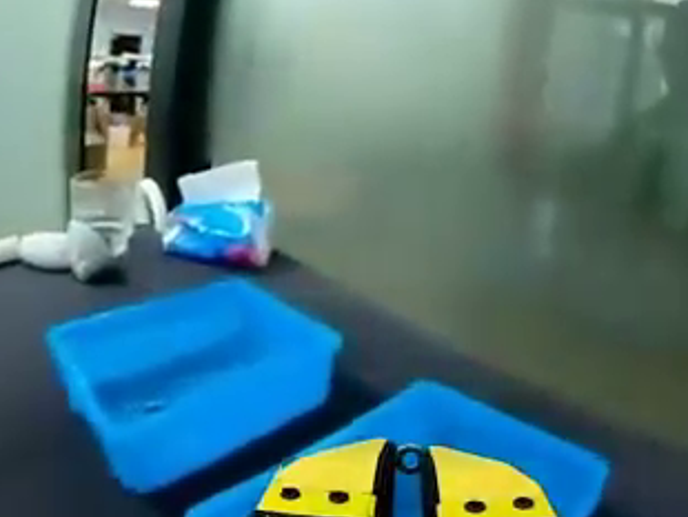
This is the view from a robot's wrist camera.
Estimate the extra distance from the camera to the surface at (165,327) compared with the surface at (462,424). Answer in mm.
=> Approx. 84mm.
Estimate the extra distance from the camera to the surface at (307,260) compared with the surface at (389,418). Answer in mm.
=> Approx. 336mm.
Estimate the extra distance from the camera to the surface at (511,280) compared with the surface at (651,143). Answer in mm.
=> Approx. 109mm.
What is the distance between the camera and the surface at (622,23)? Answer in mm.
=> Approx. 265mm.
